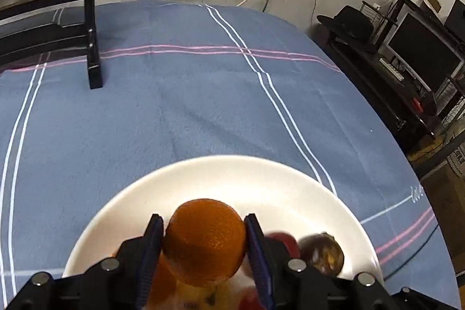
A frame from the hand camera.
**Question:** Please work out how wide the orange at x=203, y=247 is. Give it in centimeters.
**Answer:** about 3.9 cm

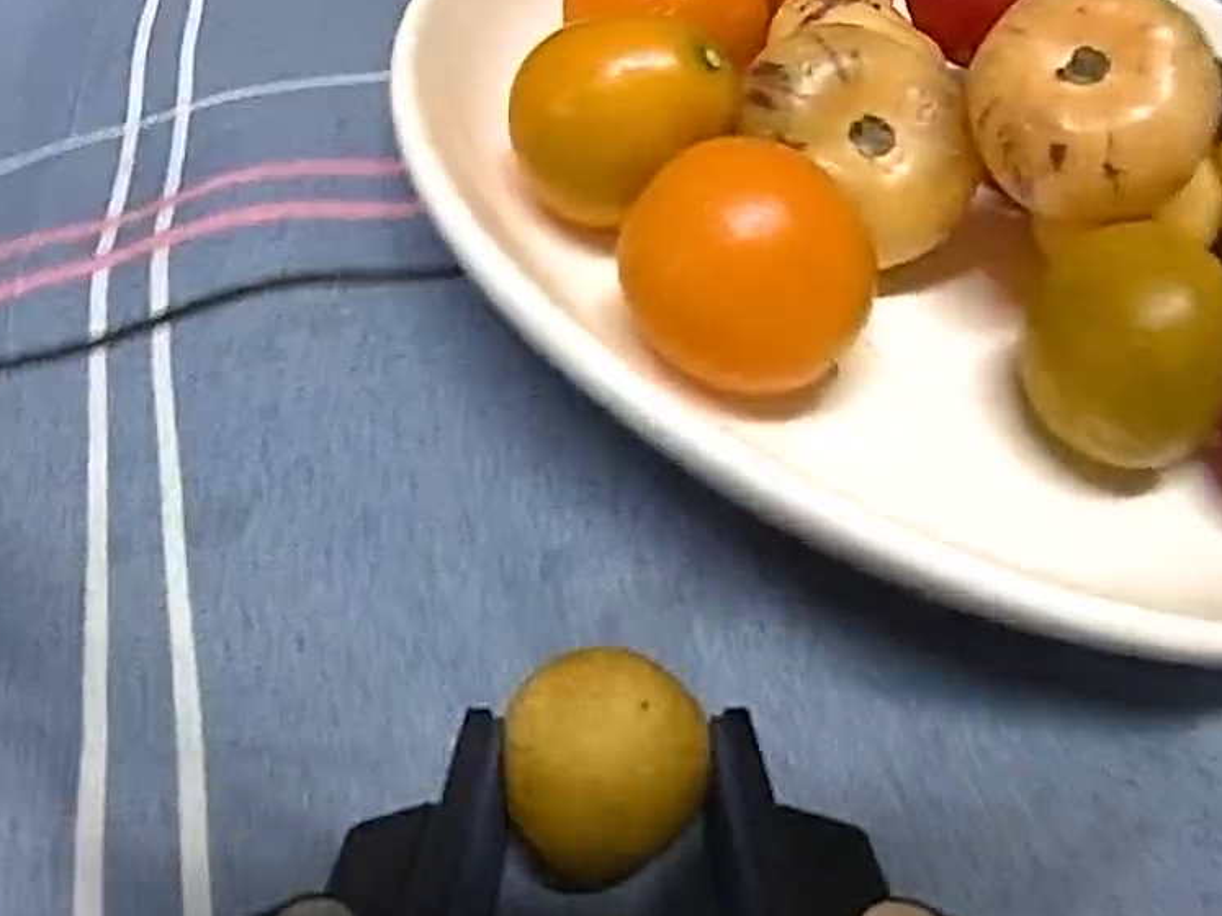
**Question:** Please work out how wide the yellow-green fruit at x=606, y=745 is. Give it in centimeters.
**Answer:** about 2.6 cm

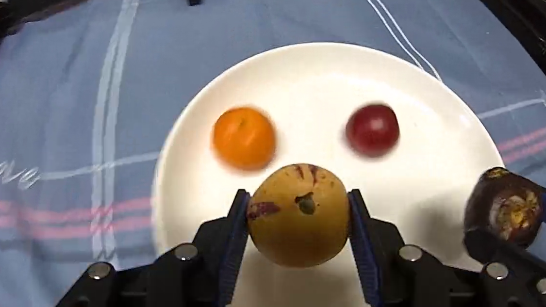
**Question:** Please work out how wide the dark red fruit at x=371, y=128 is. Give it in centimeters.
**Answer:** about 3.9 cm

